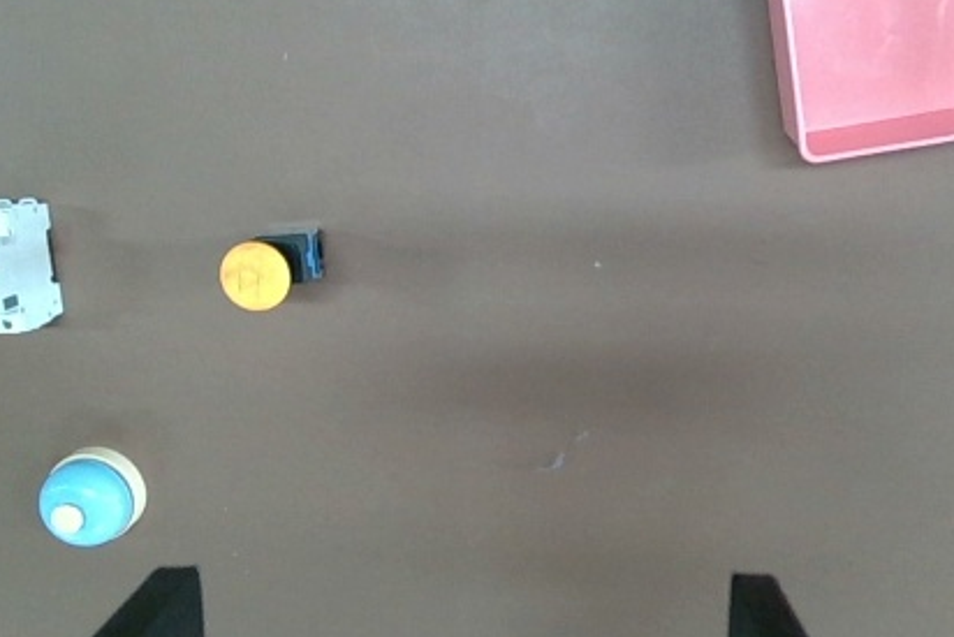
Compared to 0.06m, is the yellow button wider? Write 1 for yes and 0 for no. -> 0
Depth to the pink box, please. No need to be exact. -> Somewhere near 0.52m.
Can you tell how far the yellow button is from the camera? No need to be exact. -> About 0.50m.
